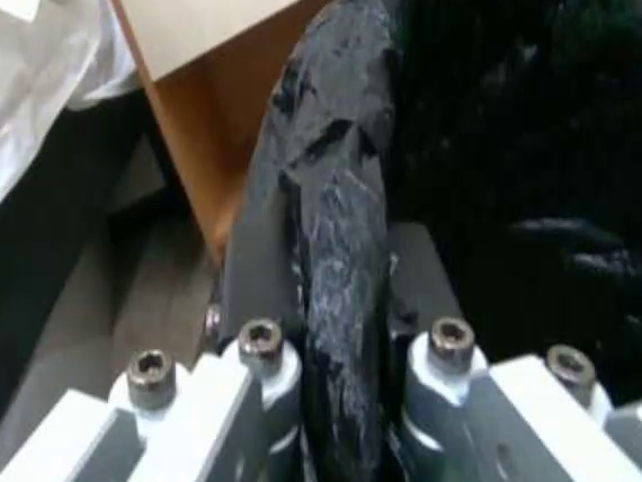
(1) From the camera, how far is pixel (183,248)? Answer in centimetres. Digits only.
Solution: 104.1
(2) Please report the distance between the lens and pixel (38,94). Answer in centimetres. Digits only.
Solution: 53.7
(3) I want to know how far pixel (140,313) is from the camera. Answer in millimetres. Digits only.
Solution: 937
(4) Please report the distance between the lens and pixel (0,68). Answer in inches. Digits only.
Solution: 18.8
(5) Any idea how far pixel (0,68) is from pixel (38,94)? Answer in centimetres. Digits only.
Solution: 6.1
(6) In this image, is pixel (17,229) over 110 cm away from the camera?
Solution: no
